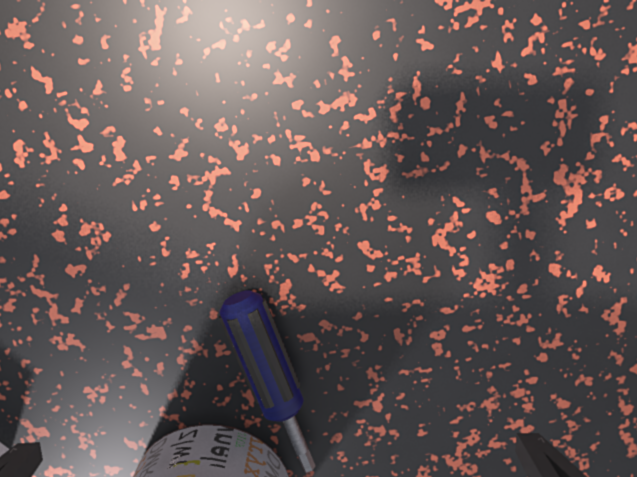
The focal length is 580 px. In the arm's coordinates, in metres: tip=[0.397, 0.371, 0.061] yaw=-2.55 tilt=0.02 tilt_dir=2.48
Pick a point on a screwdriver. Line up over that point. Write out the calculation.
Screwdriver: pixel (265, 364)
Going straight down, the gripper lands at: (300, 243)
Error right in the image ≈ -0.015 m
Error up in the image ≈ -0.045 m
Image right, in the arm's axes = (cos(yaw), sin(yaw)) = (cos(-2.55), sin(-2.55)) = (-0.830, -0.558)
Image up, in the arm's axes = (-sin(yaw), cos(yaw)) = (0.558, -0.830)
Move = error right * image right + error up * image up = -0.015 * (-0.830, -0.558) + (-0.045) * (0.558, -0.830) = (-0.013, 0.046) m
Goal = tip + move = (0.397, 0.371) + (-0.013, 0.046) = (0.384, 0.417) m
Length of the move = sqrt((-0.013)^2 + 0.046^2) = 0.048 m
Lined up already (within 0.02 m)? 0.048 >= 0.02, so no
